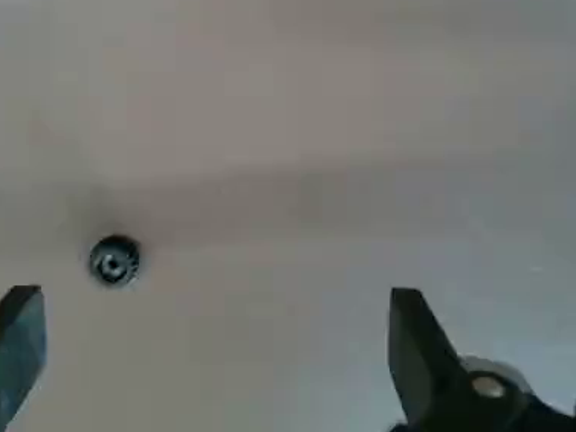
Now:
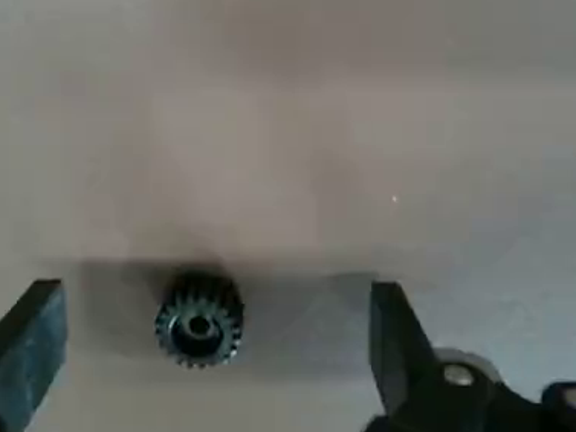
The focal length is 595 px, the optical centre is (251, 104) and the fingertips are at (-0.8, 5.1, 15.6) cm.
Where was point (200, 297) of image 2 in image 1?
[114, 247]
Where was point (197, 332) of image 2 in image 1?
[111, 269]
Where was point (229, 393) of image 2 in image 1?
[135, 302]
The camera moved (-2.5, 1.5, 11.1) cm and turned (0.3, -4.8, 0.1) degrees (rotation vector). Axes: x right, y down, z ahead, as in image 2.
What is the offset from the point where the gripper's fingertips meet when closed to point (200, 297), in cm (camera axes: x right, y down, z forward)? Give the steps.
Match in image 1: (114, 247)
Lens distortion: small
Corrected for the turn = (114, 247) rotated by (-0.3, 4.8, -0.1) degrees = (166, 248)
Shift in y = 248 - 297 = -49 px
Pixels from centre = 248 - 104 = 144 px
Depth = (focal length · move down - pixels from centre · move ahead) / shift = (595 · 1.5 - 144 · 11.1) / (-49) = (892.5 - 1598.4) / (-49) = -705.9 / (-49) = 14.4 cm
Right of the camera = (x - centre x) · depth / focal length = (200 - 251) · 14.4 / 595 = -1.2 cm
Down from the camera = (y - centre y) · depth / focal length = (297 - 104) · 14.4 / 595 = 4.7 cm
Offset = (right, down, depth) - fingertips = (-1.2, 4.7, 14.4) - (-0.8, 5.1, 15.6) = (-0.4, -0.4, -1.2) cm
Between the fingers? yes
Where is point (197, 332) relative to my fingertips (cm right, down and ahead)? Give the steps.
Match in image 1: (111, 269)
Lens distortion: small
Corrected for the turn = (111, 269) rotated by (-0.3, 4.8, -0.1) degrees = (163, 270)
Shift in y = 270 - 332 = -62 px
Pixels from centre = 270 - 104 = 166 px
Depth = (focal length · move down - pixels from centre · move ahead) / shift = (595 · 1.5 - 166 · 11.1) / (-62) = (892.5 - 1842.6) / (-62) = -950.1 / (-62) = 15.3 cm
Right of the camera = (x - centre x) · depth / focal length = (197 - 251) · 15.3 / 595 = -1.4 cm
Down from the camera = (y - centre y) · depth / focal length = (332 - 104) · 15.3 / 595 = 5.9 cm
Offset = (right, down, depth) - fingertips = (-1.4, 5.9, 15.3) - (-0.8, 5.1, 15.6) = (-0.6, 0.8, -0.3) cm
Between the fingers? yes
